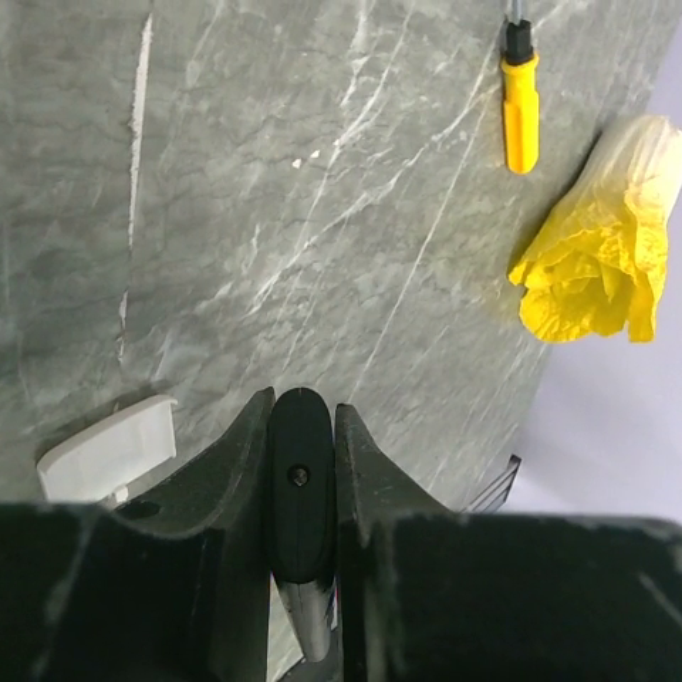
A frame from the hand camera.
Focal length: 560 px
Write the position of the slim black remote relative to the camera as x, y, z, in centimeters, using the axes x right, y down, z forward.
[-0.5, 2.2, 8.6]

